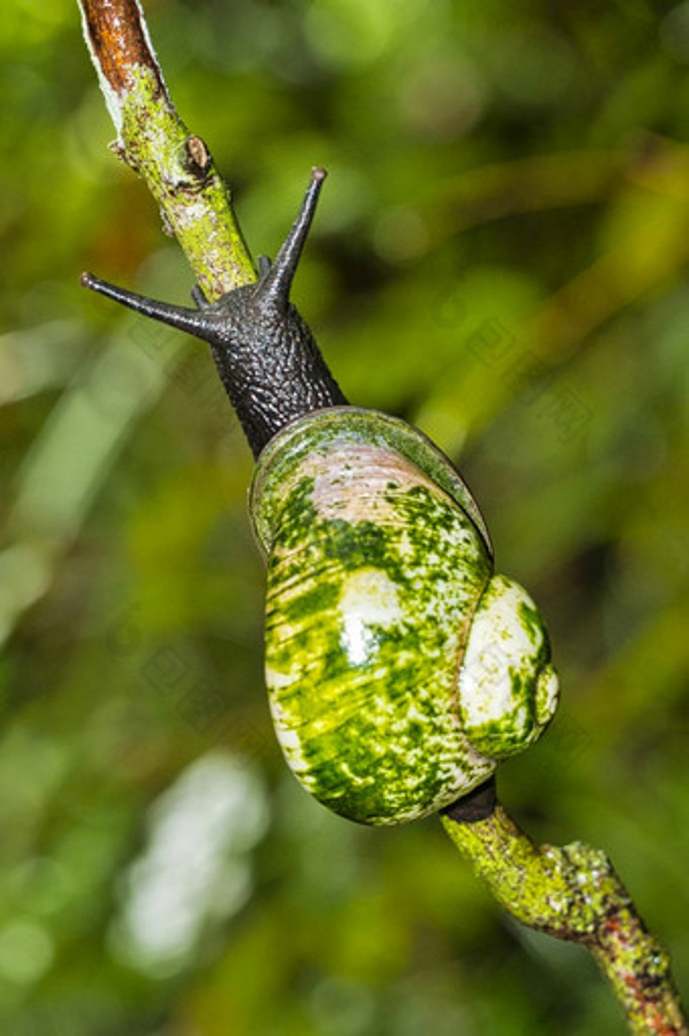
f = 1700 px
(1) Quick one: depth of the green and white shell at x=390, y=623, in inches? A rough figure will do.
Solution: approx. 7 inches
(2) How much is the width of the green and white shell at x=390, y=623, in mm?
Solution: approx. 27 millimeters
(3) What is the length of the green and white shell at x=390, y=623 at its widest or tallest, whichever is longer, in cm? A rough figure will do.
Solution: approx. 4 centimeters
